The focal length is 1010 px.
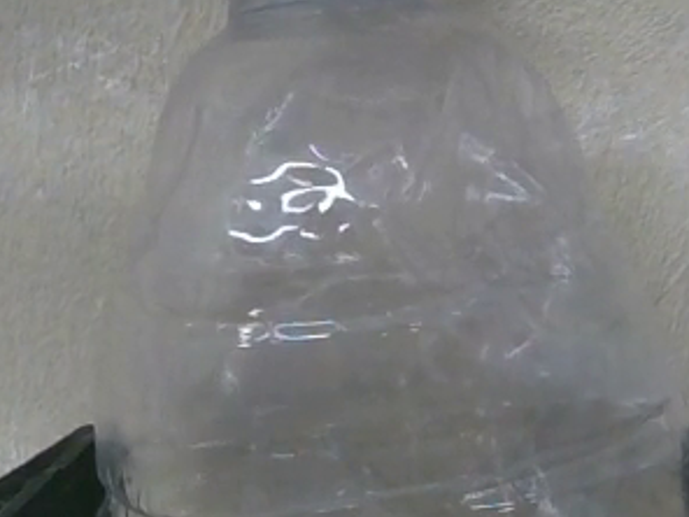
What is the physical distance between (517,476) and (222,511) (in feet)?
0.113

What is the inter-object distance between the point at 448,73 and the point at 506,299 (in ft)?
0.094

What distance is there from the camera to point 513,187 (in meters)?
0.121

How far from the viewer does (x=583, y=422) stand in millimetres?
117

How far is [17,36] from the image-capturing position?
0.550 ft

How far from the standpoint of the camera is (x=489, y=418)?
0.117 m

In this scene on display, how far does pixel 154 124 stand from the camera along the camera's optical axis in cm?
16.7

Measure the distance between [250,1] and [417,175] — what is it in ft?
0.097

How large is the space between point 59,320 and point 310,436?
2.85 inches

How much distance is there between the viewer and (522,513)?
118mm

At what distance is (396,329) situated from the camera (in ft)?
0.385

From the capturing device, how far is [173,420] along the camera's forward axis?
0.119 m

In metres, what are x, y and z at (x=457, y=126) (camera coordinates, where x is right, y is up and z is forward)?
(0.014, 0.016, 0.121)

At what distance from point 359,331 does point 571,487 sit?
1.21 inches

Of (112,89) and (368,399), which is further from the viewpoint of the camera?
(112,89)

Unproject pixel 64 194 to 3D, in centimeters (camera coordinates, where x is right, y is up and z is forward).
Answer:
(-4.6, 1.1, 17.1)

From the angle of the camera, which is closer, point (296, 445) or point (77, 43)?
point (296, 445)

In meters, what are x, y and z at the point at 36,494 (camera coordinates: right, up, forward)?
(-0.033, -0.025, 0.113)

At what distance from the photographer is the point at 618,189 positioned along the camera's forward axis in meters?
0.162

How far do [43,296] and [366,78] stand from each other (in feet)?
0.263
